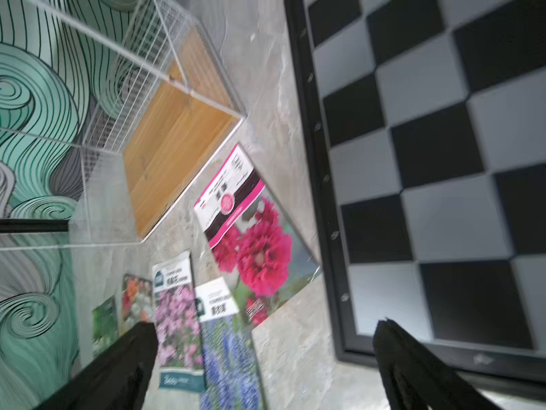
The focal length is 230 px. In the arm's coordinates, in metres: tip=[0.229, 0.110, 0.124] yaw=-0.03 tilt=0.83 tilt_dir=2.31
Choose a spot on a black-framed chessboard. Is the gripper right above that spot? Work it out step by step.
Black-framed chessboard: at (442, 177)
Going straight down, the gripper lands at: (337, 287)
Error right in the picture ≈ 0.063 m
Error up in the picture ≈ 0.068 m
Picture right, in the arm's axes = (cos(yaw), sin(yaw)) = (cos(-0.03), sin(-0.03)) = (1.000, -0.030)
Picture up, in the arm's axes = (-sin(yaw), cos(yaw)) = (0.030, 1.000)
Move = error right · picture right + error up · picture up = 0.063 · (1.000, -0.030) + 0.068 · (0.030, 1.000) = (0.065, 0.066) m
Goal = tip + move = (0.229, 0.110) + (0.065, 0.066) = (0.294, 0.176) m
Distance to move = √(0.065² + 0.066²) = 0.093 m
Lined up (within 0.02 m)? 0.093 ≥ 0.02, so no
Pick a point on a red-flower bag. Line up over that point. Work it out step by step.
Red-flower bag: at (247, 231)
Going straight down, the gripper lands at: (337, 287)
Error right in the picture ≈ -0.118 m
Error up in the picture ≈ 0.034 m
Picture right, in the arm's axes = (cos(yaw), sin(yaw)) = (cos(-0.03), sin(-0.03)) = (1.000, -0.030)
Picture up, in the arm's axes = (-sin(yaw), cos(yaw)) = (0.030, 1.000)
Move = error right · picture right + error up · picture up = -0.118 · (1.000, -0.030) + 0.034 · (0.030, 1.000) = (-0.117, 0.038) m
Goal = tip + move = (0.229, 0.110) + (-0.117, 0.038) = (0.112, 0.148) m
Distance to move = √((-0.117)² + 0.038²) = 0.123 m
Already lined up (within 0.02 m)? 0.123 ≥ 0.02, so no
